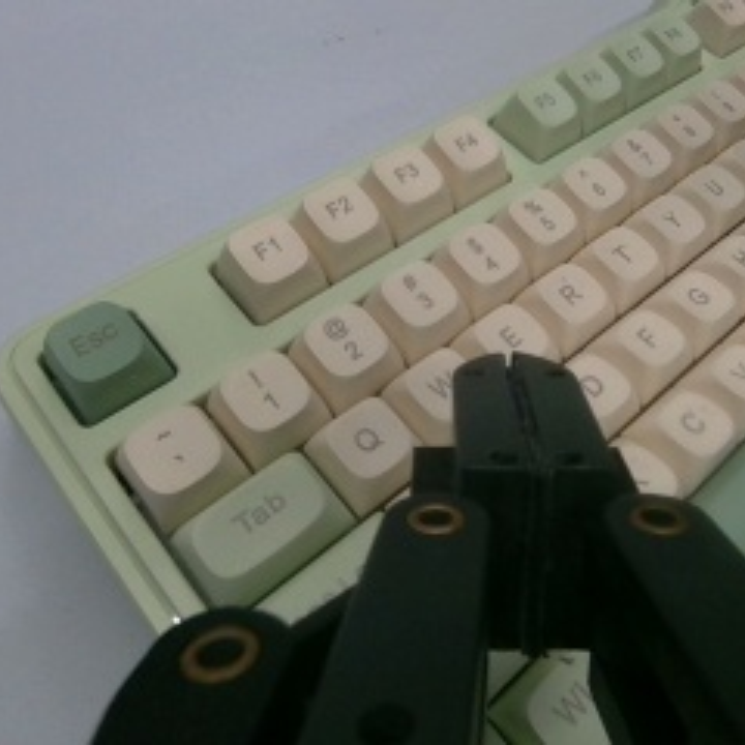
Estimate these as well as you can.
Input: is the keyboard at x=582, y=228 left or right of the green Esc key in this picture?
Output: Right
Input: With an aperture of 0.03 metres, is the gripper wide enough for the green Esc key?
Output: Yes
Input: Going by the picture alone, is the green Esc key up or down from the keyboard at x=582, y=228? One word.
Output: Down
